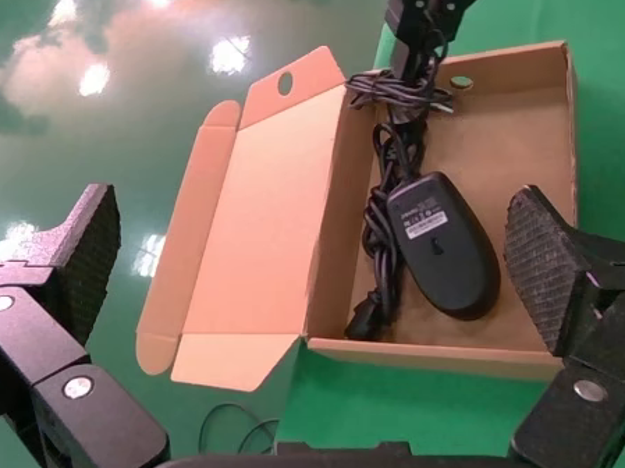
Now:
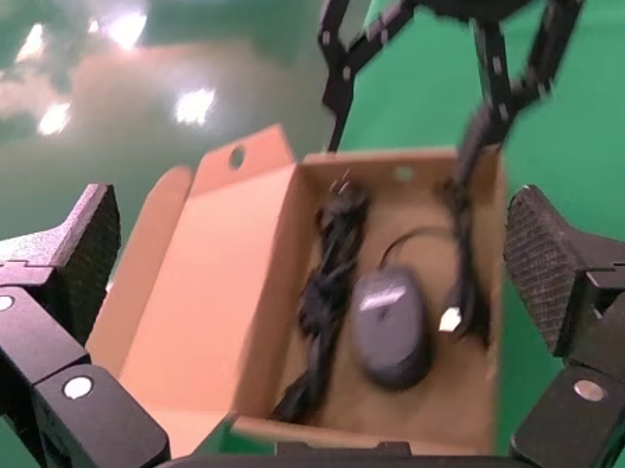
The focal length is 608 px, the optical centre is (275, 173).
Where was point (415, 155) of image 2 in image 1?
[474, 62]
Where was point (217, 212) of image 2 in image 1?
[270, 142]
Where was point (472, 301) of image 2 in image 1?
hidden
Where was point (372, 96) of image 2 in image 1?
hidden
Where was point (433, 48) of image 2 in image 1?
out of view
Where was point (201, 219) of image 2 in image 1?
[253, 151]
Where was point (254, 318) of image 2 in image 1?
[318, 240]
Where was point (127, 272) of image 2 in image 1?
[185, 210]
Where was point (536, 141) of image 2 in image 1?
[604, 32]
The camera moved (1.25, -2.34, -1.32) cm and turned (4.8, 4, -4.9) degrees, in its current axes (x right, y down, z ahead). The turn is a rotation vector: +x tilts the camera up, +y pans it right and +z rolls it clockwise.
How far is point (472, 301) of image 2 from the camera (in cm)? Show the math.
In image 1: hidden, so can't triangulate
Depth by eye ≈ 45.8 cm
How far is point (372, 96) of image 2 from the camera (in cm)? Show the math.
In image 1: hidden, so can't triangulate
Depth by eye ≈ 65.9 cm
